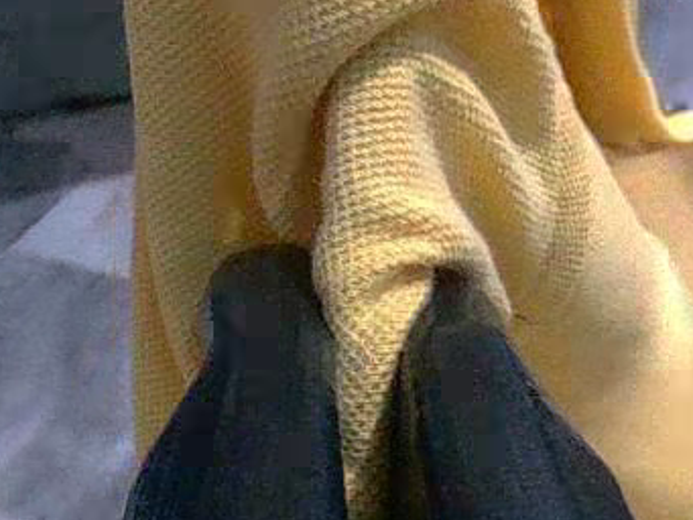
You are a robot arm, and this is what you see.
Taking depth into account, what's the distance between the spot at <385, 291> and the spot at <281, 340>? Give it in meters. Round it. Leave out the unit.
0.01
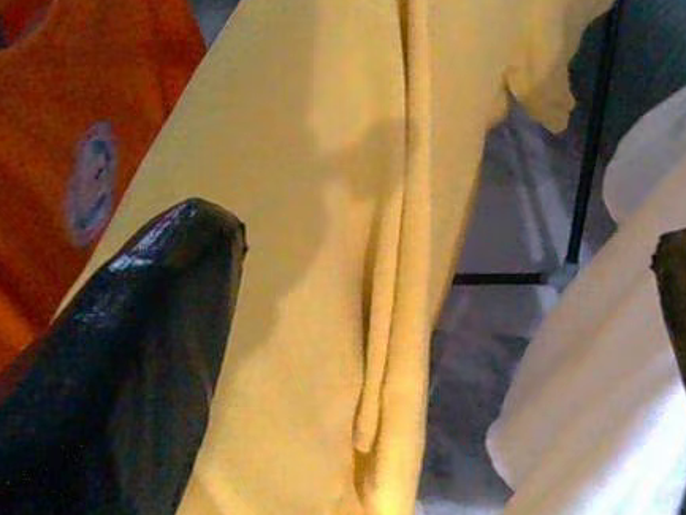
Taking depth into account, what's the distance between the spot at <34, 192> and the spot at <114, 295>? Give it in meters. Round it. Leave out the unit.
0.25
